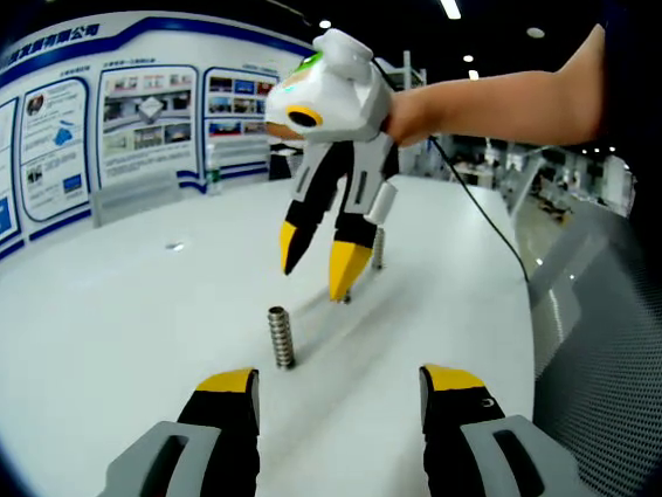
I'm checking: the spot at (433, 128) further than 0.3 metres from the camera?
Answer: No.
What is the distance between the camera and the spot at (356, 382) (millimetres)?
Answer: Roughly 173 millimetres.
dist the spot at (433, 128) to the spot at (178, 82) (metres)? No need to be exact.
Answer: Approximately 2.33 metres.
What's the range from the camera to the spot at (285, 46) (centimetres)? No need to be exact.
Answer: 219 centimetres.
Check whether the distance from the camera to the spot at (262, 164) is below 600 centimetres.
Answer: Yes.
